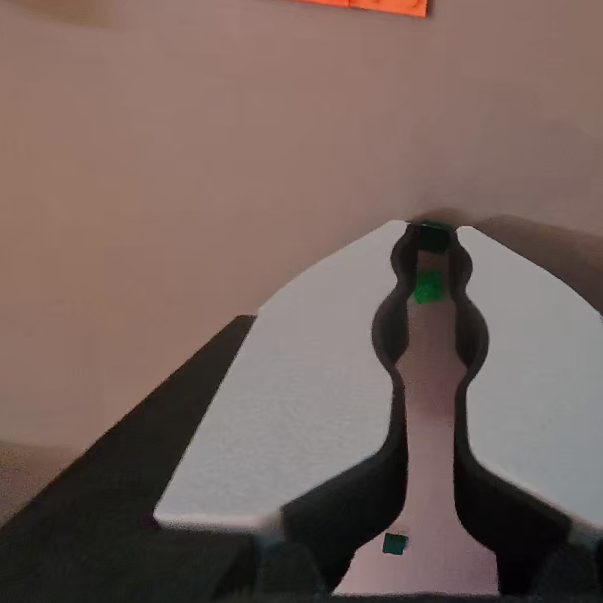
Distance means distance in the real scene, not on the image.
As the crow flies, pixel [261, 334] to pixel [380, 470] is 3 cm.
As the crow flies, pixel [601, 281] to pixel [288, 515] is 11 cm.
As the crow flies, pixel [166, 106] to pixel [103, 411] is 11 cm.
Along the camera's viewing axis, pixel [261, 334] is 9 cm out.
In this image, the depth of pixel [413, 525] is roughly 21 cm.
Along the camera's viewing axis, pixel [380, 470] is 7 cm out.
